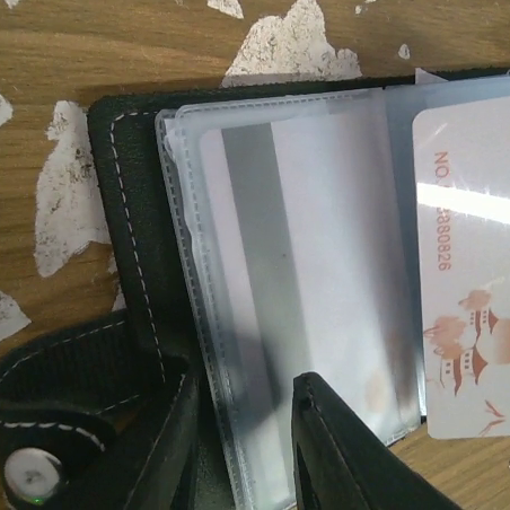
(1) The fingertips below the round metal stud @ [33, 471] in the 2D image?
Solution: No.
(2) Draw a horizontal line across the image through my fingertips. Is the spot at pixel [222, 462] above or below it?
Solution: The spot at pixel [222, 462] appears below the fingertips in the image.
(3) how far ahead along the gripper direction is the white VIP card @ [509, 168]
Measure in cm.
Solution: Roughly 1.9 cm ahead of the tips.
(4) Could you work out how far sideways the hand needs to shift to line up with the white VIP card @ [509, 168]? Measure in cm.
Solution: 5.6 cm to the right or so.
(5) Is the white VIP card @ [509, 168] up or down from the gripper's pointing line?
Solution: It's up.
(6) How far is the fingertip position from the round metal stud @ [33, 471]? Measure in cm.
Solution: 4.2 cm, roughly.
